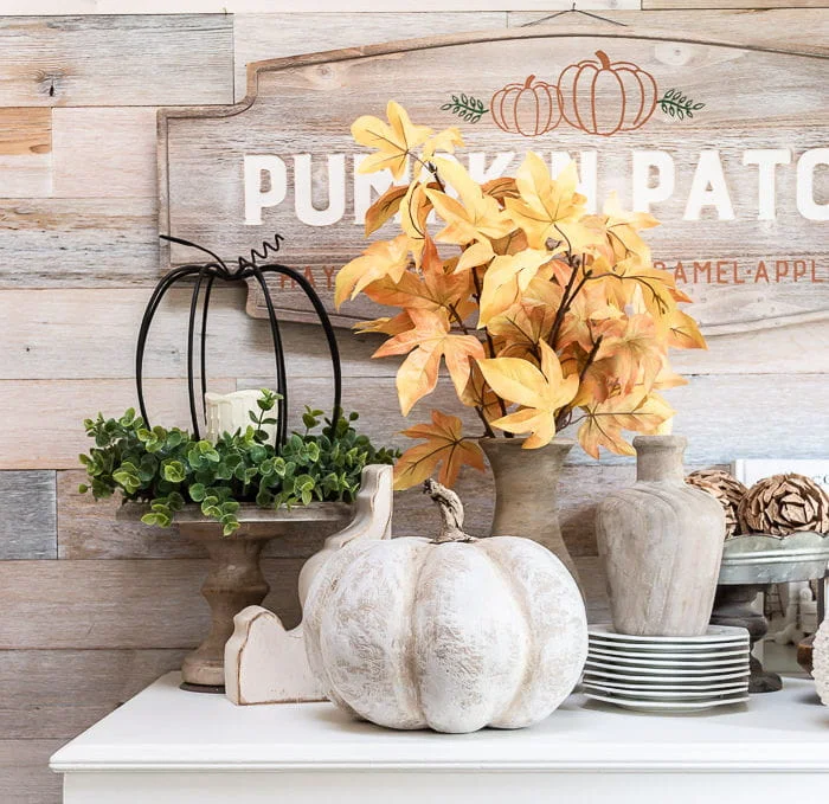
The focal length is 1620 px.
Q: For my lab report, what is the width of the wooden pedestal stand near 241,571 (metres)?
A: 0.22 m.
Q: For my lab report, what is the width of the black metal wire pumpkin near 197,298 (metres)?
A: 0.24 m.
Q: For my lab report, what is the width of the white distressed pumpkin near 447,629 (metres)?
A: 0.26 m.
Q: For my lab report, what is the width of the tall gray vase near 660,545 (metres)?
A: 0.12 m.
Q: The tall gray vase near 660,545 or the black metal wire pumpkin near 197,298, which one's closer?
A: The tall gray vase.
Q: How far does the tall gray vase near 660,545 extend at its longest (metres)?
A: 0.20 m.
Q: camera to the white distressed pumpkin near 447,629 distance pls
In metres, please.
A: 1.46 m.
